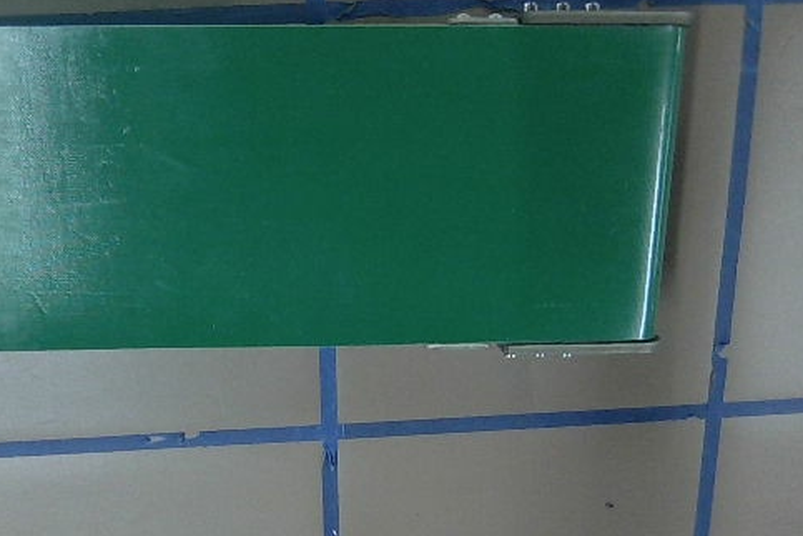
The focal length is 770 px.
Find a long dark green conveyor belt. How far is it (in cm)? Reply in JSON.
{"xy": [263, 183], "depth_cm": 36.2}
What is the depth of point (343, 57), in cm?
34.8
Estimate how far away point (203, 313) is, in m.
0.375
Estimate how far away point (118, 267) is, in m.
0.369
